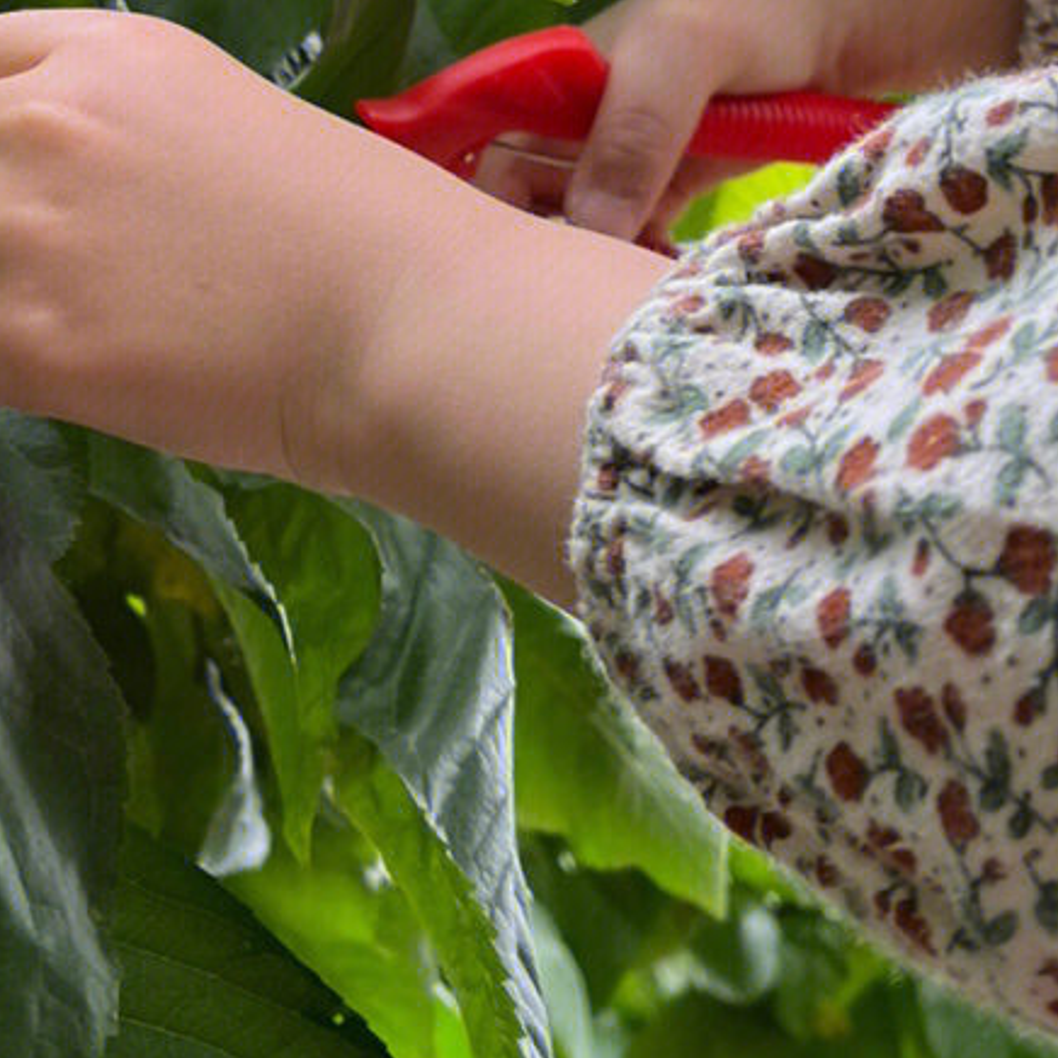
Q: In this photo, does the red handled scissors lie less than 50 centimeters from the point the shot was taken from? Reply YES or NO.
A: NO
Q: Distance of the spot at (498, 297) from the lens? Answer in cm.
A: About 59.9 centimeters
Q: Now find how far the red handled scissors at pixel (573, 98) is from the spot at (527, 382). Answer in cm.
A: About 14.3 centimeters
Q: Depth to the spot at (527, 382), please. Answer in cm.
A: About 59.0 centimeters
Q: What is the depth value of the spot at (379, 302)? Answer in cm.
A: About 60.3 centimeters
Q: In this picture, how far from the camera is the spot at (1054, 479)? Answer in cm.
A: About 53.3 centimeters
